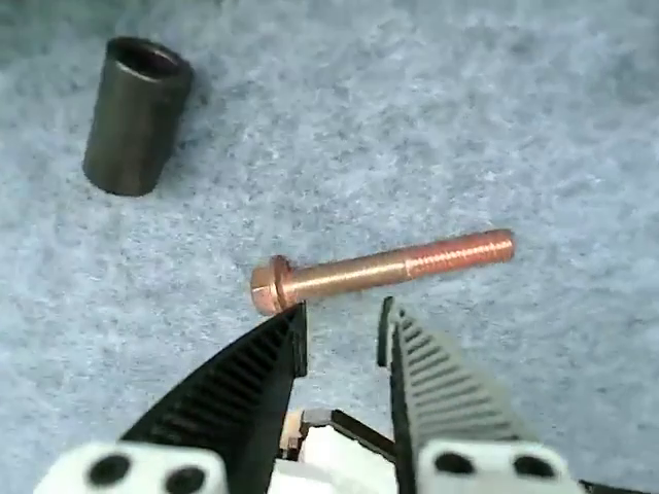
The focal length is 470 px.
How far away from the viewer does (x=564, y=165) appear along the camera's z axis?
114 mm

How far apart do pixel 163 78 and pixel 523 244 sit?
0.335ft

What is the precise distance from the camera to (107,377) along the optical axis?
0.195 m

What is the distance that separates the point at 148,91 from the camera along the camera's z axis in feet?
0.332

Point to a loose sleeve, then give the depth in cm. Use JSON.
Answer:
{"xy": [137, 115], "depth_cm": 10.5}

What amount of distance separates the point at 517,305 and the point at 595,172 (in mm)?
50

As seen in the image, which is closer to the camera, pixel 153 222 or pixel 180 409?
pixel 180 409

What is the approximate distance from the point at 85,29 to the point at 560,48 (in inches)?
3.98

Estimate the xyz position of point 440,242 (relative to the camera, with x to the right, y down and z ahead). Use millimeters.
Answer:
(34, 0, 133)

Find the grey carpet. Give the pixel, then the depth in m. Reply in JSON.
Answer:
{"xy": [535, 124], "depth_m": 0.107}

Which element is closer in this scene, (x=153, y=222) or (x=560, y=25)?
(x=560, y=25)

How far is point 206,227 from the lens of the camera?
138 millimetres

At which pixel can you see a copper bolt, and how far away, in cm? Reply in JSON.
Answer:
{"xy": [381, 270], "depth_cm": 13.7}

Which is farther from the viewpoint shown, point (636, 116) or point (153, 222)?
point (153, 222)

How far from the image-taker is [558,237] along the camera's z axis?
129 millimetres

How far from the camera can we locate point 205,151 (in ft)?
0.398

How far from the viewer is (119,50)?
0.099 meters

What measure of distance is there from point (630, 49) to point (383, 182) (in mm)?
59

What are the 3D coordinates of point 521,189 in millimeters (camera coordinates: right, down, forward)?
(51, -13, 120)

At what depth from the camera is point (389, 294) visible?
5.88 inches
